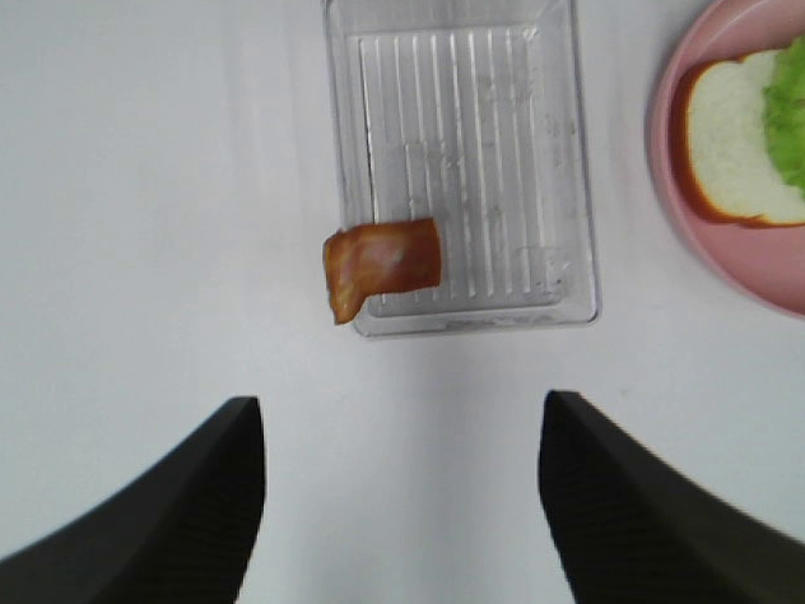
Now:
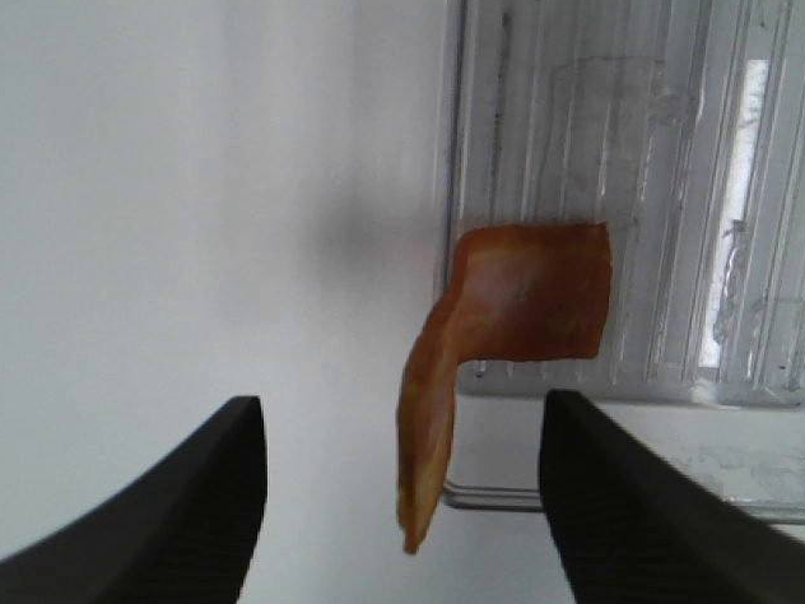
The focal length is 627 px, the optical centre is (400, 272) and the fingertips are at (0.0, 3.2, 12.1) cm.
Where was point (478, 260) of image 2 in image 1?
[370, 240]
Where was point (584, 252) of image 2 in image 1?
[424, 232]
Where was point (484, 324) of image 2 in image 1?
[380, 274]
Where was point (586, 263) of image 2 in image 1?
[426, 237]
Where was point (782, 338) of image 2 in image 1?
[535, 267]
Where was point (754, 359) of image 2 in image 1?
[523, 281]
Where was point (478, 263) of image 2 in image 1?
[370, 242]
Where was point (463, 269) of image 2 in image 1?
[357, 239]
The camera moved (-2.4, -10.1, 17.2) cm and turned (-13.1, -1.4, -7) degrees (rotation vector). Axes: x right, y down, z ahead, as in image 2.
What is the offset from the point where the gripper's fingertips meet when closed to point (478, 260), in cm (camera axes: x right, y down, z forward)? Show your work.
Same point in image 1: (370, 240)
Lens distortion: small
Corrected for the turn = (370, 240) rotated by (13.1, 1.4, 7) degrees = (398, 90)
Disparity in y = 90 - 260 = -170 px
Pixels from centre = 90 - 272 = -182 px
Depth = (focal length * move down - pixels from centre * move ahead) / disparity = (627 * (-10.1) - (-182) * 17.2) / (-170) = (-6332.7 - (-3130.4)) / (-170) = -3202.3 / (-170) = 18.8 cm
Right of the camera = (x - centre x) * depth / focal length = (478 - 400) * 18.8 / 627 = 2.3 cm
Down from the camera = (y - centre y) * depth / focal length = (260 - 272) * 18.8 / 627 = -0.4 cm
Offset = (right, down, depth) - fingertips = (2.3, -0.4, 18.8) - (0.0, 3.2, 12.1) = (2.3, -3.6, 6.7) cm
Between the fingers? no
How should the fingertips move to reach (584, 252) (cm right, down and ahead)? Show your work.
Same point in image 1: (424, 232)
Lens distortion: small
Corrected for the turn = (424, 232) rotated by (13.1, 1.4, 7) degrees = (455, 88)
Disparity in y = 88 - 252 = -164 px
Pixels from centre = 88 - 272 = -184 px
Depth = (focal length * move down - pixels from centre * move ahead) / disparity = (627 * (-10.1) - (-184) * 17.2) / (-164) = (-6332.7 - (-3164.8)) / (-164) = -3167.9 / (-164) = 19.3 cm
Right of the camera = (x - centre x) * depth / focal length = (584 - 400) * 19.3 / 627 = 5.7 cm
Down from the camera = (y - centre y) * depth / focal length = (252 - 272) * 19.3 / 627 = -0.6 cm
Offset = (right, down, depth) - fingertips = (5.7, -0.6, 19.3) - (0.0, 3.2, 12.1) = (5.7, -3.8, 7.2) cm
Between the fingers? no
